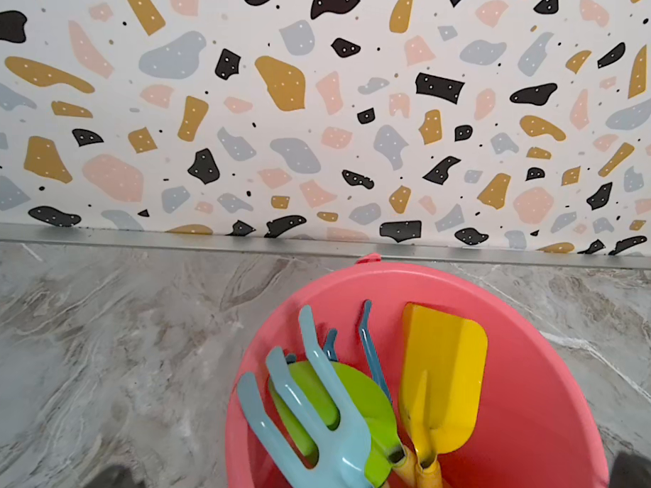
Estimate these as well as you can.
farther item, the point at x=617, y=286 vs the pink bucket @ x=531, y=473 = point at x=617, y=286
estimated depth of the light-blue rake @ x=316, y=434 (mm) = 277
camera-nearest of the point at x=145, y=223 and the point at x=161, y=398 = point at x=161, y=398
